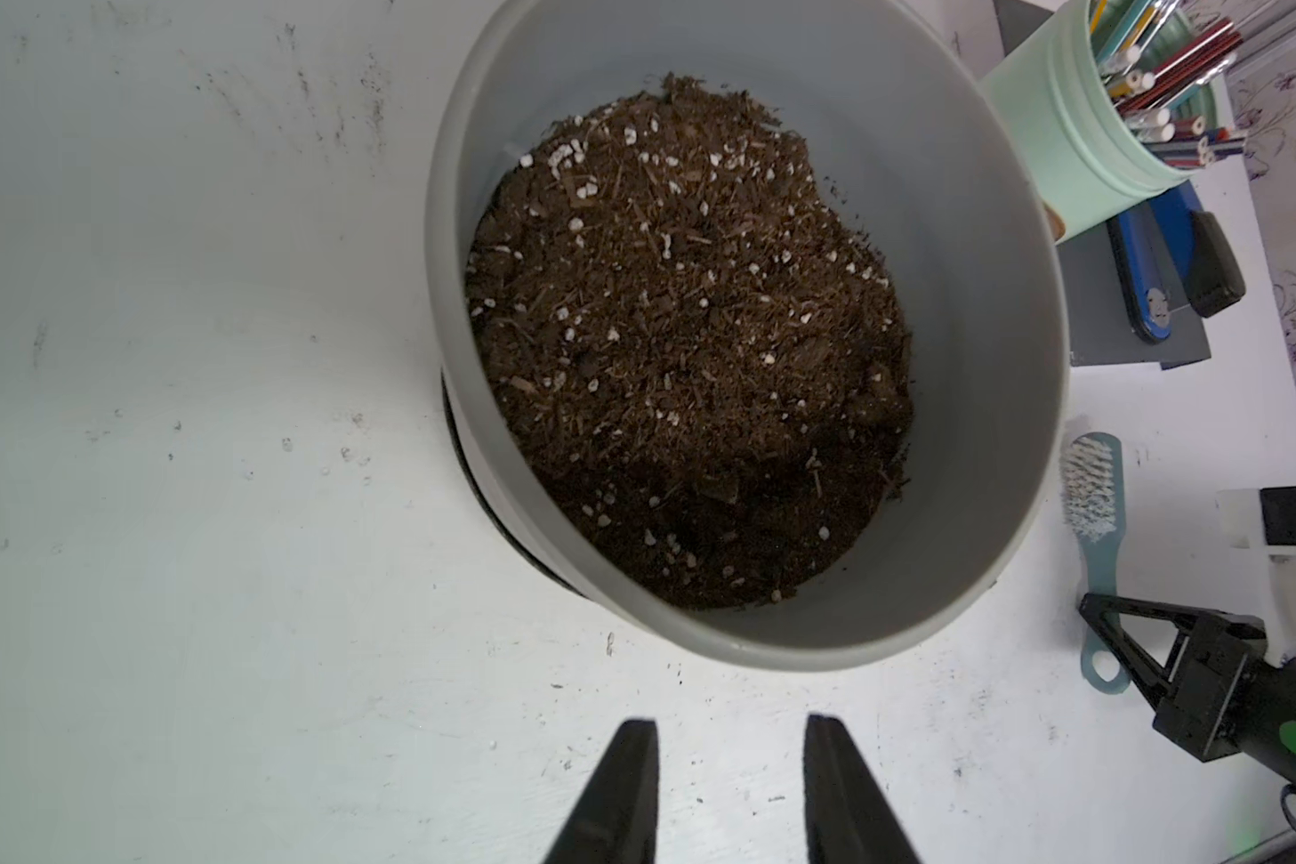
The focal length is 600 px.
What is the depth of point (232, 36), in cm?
27.2
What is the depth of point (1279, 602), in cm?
34.6
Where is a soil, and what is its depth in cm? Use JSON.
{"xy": [688, 324], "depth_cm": 22.7}
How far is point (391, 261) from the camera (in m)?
0.282
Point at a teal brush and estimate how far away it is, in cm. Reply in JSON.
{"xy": [1092, 462], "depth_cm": 43.7}
